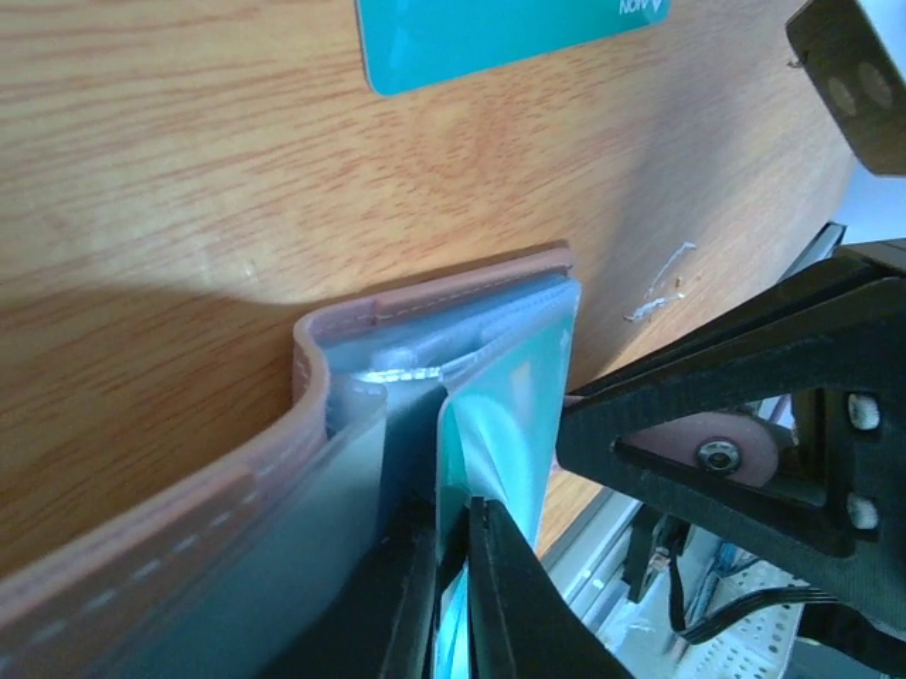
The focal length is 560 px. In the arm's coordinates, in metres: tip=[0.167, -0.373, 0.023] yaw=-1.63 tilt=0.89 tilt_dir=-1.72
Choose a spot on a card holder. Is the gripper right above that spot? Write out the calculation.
Card holder: at (205, 579)
Spot straight below the gripper: (452, 531)
Offset right in the image ≈ -0.037 m
Offset up in the image ≈ 0.021 m (measured parallel to the ground, though from here the point appears below the landing spot)
Image right, in the arm's axes = (cos(yaw), sin(yaw)) = (cos(-1.63), sin(-1.63)) = (-0.059, -0.998)
Image up, in the arm's axes = (-sin(yaw), cos(yaw)) = (0.998, -0.059)
Move = offset right × image right + offset up × image up = -0.037 × (-0.059, -0.998) + 0.021 × (0.998, -0.059) = (0.023, 0.036) m
Goal = tip + move = (0.167, -0.373) + (0.023, 0.036) = (0.190, -0.337) m
Distance to move = √(0.023² + 0.036²) = 0.043 m
Lined up (within 0.02 m)? 0.043 ≥ 0.02, so no
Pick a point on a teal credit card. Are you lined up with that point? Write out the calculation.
Teal credit card: at (419, 43)
Spot straight below the gripper: (452, 531)
Offset right in the image ≈ 0.009 m (measured parallel to the ground, though from here the point appears left of the landing spot)
Offset up in the image ≈ 0.075 m
Image right, in the arm's axes = (cos(yaw), sin(yaw)) = (cos(-1.63), sin(-1.63)) = (-0.059, -0.998)
Image up, in the arm's axes = (-sin(yaw), cos(yaw)) = (0.998, -0.059)
Move = offset right × image right + offset up × image up = 0.009 × (-0.059, -0.998) + 0.075 × (0.998, -0.059) = (0.074, -0.013) m
Goal = tip + move = (0.167, -0.373) + (0.074, -0.013) = (0.241, -0.386) m
Distance to move = √(0.074² + (-0.013)²) = 0.075 m
Lined up (within 0.02 m)? 0.075 ≥ 0.02, so no
